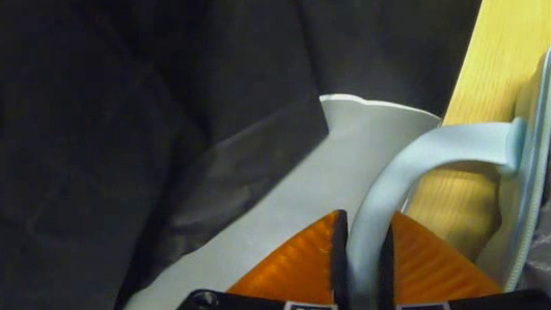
Which is the far one, the point at <429, 72> or the point at <519, 86>? Return JSON.

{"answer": "point at <429, 72>"}

What's the distance to the point at <269, 65> from the camera position in millimeters? Return JSON.

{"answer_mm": 638}

Quick one: the point at <443, 305> nearer the lens than the point at <258, 95>? Return JSON.

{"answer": true}

